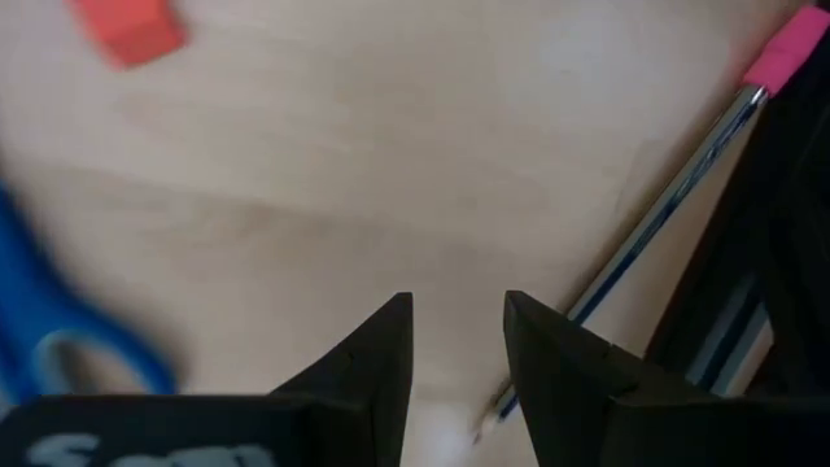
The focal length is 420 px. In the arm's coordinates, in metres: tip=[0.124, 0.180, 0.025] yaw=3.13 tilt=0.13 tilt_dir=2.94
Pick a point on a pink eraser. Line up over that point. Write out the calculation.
Pink eraser: pixel (786, 52)
Spot straight below the gripper: (434, 249)
Error right in the image ≈ 0.104 m
Error up in the image ≈ 0.062 m
Image right, in the arm's axes = (cos(yaw), sin(yaw)) = (cos(3.13), sin(3.13)) = (-1.000, 0.012)
Image up, in the arm's axes = (-sin(yaw), cos(yaw)) = (-0.012, -1.000)
Move = error right × image right + error up × image up = 0.104 × (-1.000, 0.012) + 0.062 × (-0.012, -1.000) = (-0.105, -0.061) m
Goal = tip + move = (0.124, 0.180) + (-0.105, -0.061) = (0.019, 0.119) m
Distance to move = √((-0.105)² + (-0.061)²) = 0.121 m
Already lined up (within 0.02 m)? 0.121 ≥ 0.02, so no
